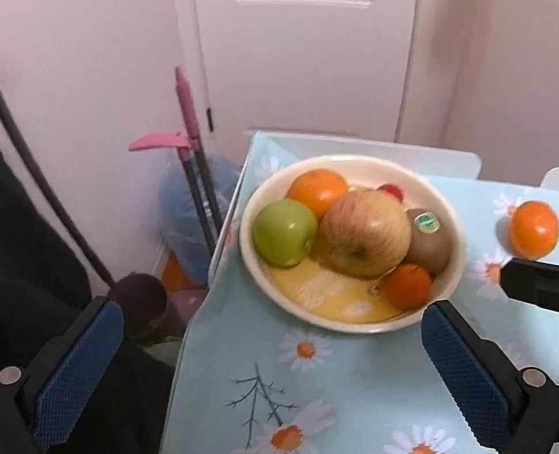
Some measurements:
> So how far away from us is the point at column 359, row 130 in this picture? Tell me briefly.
Depth: 52.5 inches.
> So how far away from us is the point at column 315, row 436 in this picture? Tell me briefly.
Depth: 8.6 inches.
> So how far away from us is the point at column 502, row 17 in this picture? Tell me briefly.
Depth: 27.1 inches.
